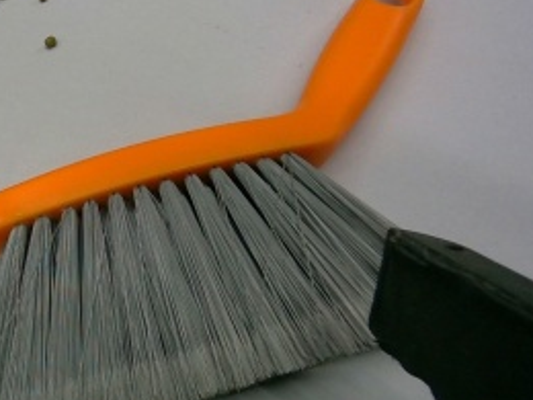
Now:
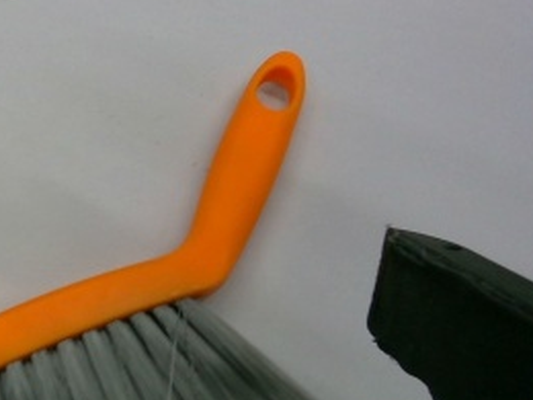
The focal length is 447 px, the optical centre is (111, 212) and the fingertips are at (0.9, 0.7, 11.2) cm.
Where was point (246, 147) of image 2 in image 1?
[360, 35]
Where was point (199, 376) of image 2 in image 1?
[307, 225]
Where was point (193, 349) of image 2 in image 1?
[300, 199]
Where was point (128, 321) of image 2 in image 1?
[230, 169]
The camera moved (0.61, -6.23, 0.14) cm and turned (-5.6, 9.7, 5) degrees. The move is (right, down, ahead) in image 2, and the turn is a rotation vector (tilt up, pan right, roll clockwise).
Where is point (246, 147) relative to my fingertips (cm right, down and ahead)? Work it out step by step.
Same point in image 1: (360, 35)
Lens distortion: small
With the camera's turn undone = (360, 35) rotated by (5.6, -9.7, -5) degrees = (260, -20)
Shift in y = -20 - 147 = -167 px
Pixels from centre = -20 - 212 = -232 px
Depth = (focal length * move down - pixels from centre * move ahead) / shift = (447 * (-6.23) - (-232) * 0.14) / (-167) = (-2784.81 - (-32.48)) / (-167) = -2752.33 / (-167) = 16.5 cm
Right of the camera = (x - centre x) * depth / focal length = (246 - 111) * 16.5 / 447 = 5.0 cm
Down from the camera = (y - centre y) * depth / focal length = (147 - 212) * 16.5 / 447 = -2.4 cm
From the fingertips = (right, down, depth) - fingertips = (5.0, -2.4, 16.5) - (0.9, 0.7, 11.2) = (4.1, -3.1, 5.3) cm
Would closing now pinch that exact spot? no
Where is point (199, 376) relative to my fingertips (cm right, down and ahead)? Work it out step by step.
Same point in image 1: (307, 225)
Lens distortion: small
With the camera's turn undone = (307, 225) rotated by (5.6, -9.7, -5) degrees = (221, 169)
Shift in y = 169 - 376 = -207 px
Pixels from centre = 169 - 212 = -43 px
Depth = (focal length * move down - pixels from centre * move ahead) / shift = (447 * (-6.23) - (-43) * 0.14) / (-207) = (-2784.81 - (-6.02)) / (-207) = -2778.79 / (-207) = 13.4 cm
Right of the camera = (x - centre x) * depth / focal length = (199 - 111) * 13.4 / 447 = 2.6 cm
Down from the camera = (y - centre y) * depth / focal length = (376 - 212) * 13.4 / 447 = 4.9 cm
From the fingertips = (right, down, depth) - fingertips = (2.6, 4.9, 13.4) - (0.9, 0.7, 11.2) = (1.7, 4.2, 2.2) cm
Would closing now pinch that exact spot? no
